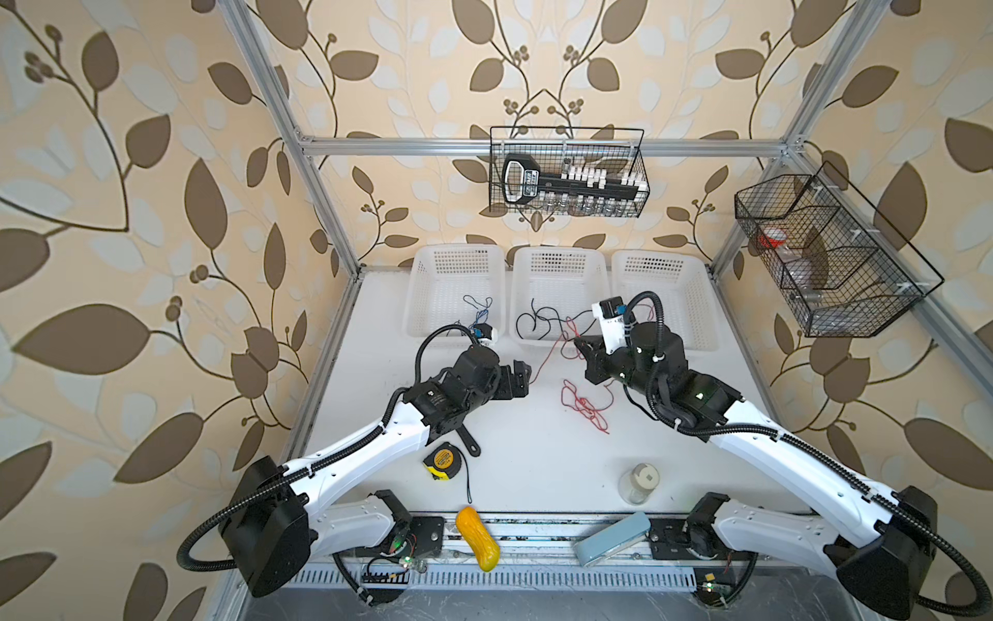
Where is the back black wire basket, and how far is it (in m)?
(535, 171), 0.833 m
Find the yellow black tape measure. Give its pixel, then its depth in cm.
(442, 463), 81.8 cm
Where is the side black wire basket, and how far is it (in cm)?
(846, 271), 73.3 cm
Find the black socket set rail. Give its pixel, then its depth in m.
(523, 178), 0.848 m
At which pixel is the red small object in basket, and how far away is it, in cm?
(774, 242), 82.2 cm
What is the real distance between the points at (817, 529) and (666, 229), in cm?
82.0
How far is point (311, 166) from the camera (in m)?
0.978
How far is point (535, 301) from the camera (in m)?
1.136
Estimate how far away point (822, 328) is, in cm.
67.0
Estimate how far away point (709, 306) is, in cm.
100.8
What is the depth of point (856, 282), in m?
0.720
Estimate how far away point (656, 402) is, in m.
0.577
